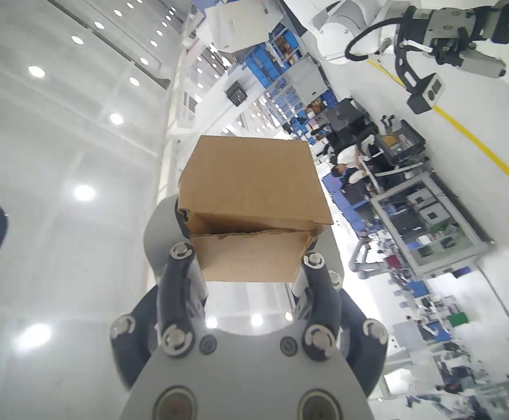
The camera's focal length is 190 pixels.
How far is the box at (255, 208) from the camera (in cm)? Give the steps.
Real size ≈ 7.8 cm
Edge pixels: (178, 207), (329, 210)
Size in the image = √((329 - 178)² + (210 - 207)²) = 151 px
Distance = focal length · real size / size in the image = 190 · 7.8 / 151 = 9.8 cm
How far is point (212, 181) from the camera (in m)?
0.110
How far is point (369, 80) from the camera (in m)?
2.859
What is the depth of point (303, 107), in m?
6.129
